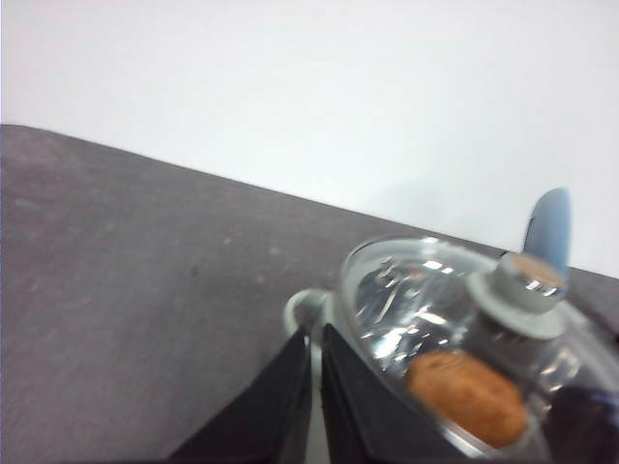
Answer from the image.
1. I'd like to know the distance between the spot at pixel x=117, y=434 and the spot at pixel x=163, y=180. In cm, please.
Approx. 44.2 cm.
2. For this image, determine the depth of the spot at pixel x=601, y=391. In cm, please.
Approx. 35.3 cm.
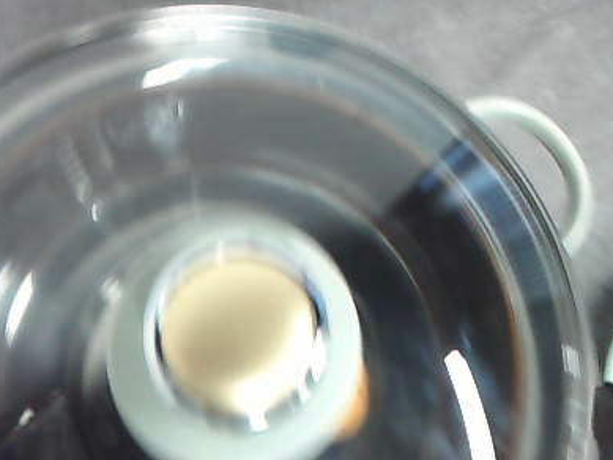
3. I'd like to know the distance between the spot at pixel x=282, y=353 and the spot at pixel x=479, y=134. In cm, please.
Approx. 12.5 cm.
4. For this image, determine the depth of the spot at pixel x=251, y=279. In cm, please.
Approx. 18.2 cm.
